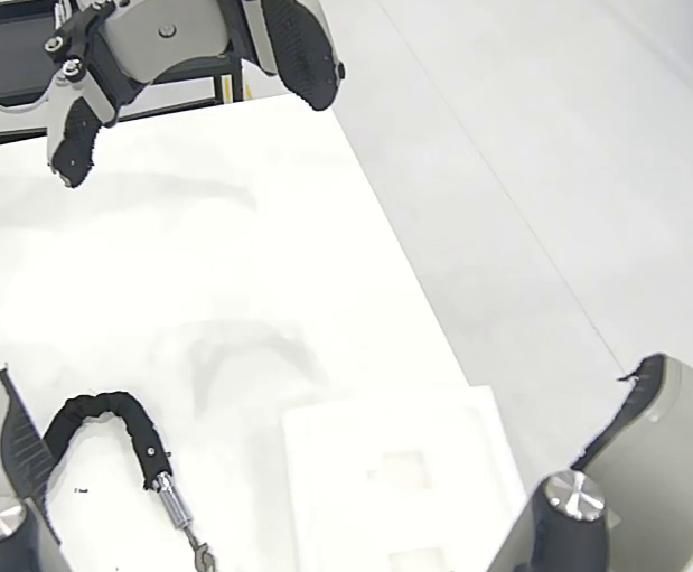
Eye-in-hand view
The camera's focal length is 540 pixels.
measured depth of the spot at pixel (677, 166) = 167 centimetres
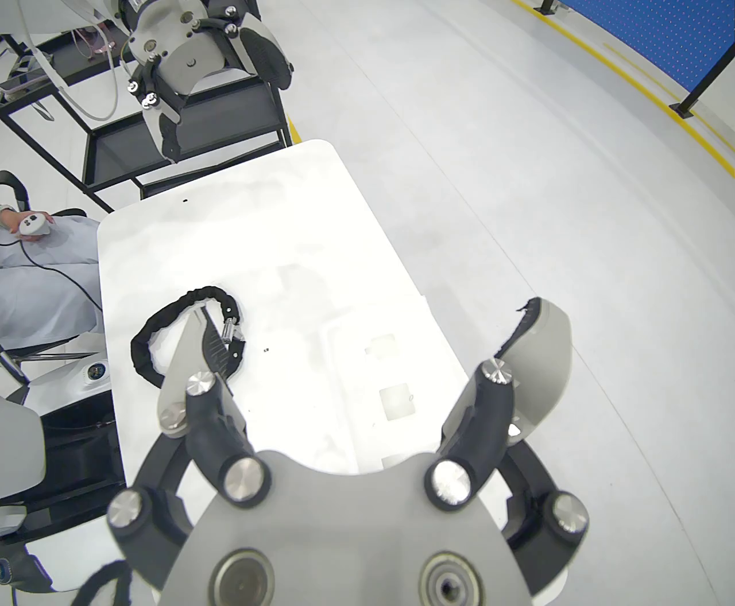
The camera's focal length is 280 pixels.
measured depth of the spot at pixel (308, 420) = 46 centimetres
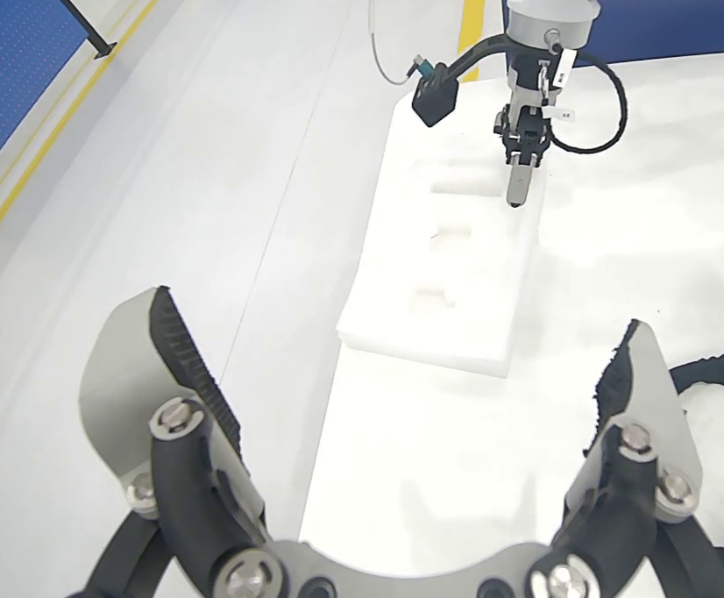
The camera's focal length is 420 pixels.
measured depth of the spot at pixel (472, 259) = 49 centimetres
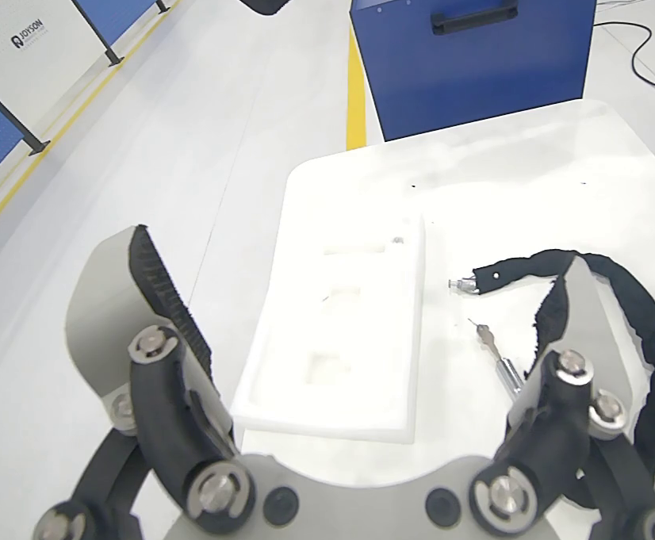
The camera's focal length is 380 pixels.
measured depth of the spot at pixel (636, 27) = 164 centimetres
